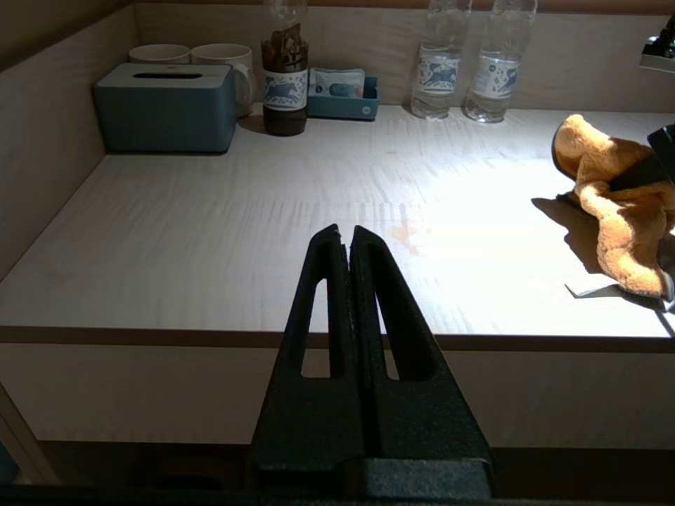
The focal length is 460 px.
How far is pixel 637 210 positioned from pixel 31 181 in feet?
1.872

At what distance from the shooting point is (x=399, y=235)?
48.0cm

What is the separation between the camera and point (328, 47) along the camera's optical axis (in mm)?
729

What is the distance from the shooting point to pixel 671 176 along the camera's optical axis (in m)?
0.411

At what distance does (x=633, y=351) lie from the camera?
1.285 ft

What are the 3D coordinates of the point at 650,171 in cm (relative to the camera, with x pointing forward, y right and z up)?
(43.5, 28.3, 7.4)

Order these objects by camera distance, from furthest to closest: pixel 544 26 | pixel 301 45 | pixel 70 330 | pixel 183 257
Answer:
1. pixel 544 26
2. pixel 301 45
3. pixel 183 257
4. pixel 70 330

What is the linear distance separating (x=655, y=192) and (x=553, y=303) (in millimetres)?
144

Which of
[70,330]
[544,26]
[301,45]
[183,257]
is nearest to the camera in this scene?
[70,330]

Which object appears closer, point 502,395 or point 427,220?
point 502,395

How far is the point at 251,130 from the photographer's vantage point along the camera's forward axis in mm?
675

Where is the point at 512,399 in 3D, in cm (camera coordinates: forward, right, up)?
(42.1, 15.8, -13.2)

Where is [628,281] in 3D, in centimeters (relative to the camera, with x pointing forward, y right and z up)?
(39.9, 24.4, -2.4)

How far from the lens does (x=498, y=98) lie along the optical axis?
0.728 m

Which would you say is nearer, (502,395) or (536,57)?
(502,395)

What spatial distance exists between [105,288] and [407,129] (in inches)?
19.74

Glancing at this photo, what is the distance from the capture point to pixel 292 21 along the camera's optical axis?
0.582 meters

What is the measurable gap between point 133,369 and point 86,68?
378 millimetres

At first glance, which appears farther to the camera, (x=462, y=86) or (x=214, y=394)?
(x=462, y=86)

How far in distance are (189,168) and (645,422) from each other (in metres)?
0.564

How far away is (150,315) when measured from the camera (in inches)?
14.49

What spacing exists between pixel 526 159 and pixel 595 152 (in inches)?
7.42

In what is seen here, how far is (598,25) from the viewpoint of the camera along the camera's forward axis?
737 mm
